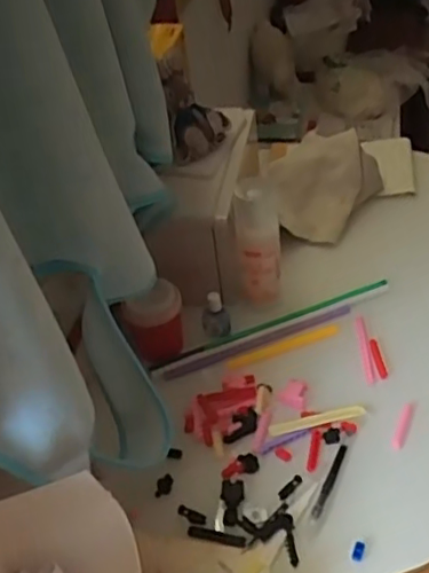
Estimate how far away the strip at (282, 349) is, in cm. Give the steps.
Endpoints: (227, 365), (338, 326)
Actual span ≈ 12.4 cm
Span in the image = √((338 − 227)² + (365 − 326)²) = 118 px
Focal length ≈ 670 px
Distance from the camera = focal length × actual span ÷ span in the image = 670 × 12.4 ÷ 118 = 70.4 cm
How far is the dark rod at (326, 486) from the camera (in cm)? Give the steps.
Endpoints: (345, 444), (313, 519)
Actual span ≈ 7.0 cm
Span in the image = √((345 − 313)² + (519 − 444)²) = 82 px
Distance from the camera = focal length × actual span ÷ span in the image = 670 × 7.0 ÷ 82 = 57.2 cm
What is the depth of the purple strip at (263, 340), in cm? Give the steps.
Endpoints: (155, 376), (350, 308)
Actual span ≈ 22.0 cm
Span in the image = √((350 − 155)² + (376 − 308)²) = 207 px
Distance from the camera = focal length × actual span ÷ span in the image = 670 × 22.0 ÷ 207 = 71.2 cm
